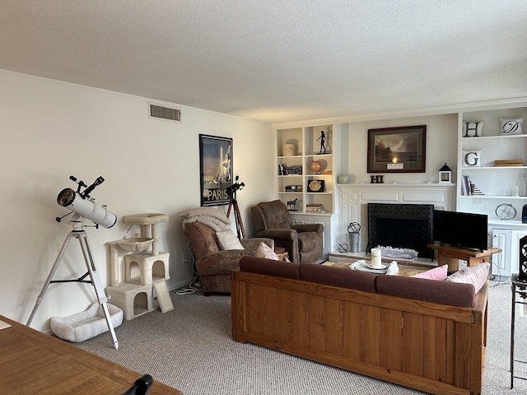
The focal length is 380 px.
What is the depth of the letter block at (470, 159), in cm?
539.5
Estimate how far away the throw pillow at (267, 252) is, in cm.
339.8
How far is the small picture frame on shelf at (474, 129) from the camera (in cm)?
537.1
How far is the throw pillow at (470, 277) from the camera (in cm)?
257.4
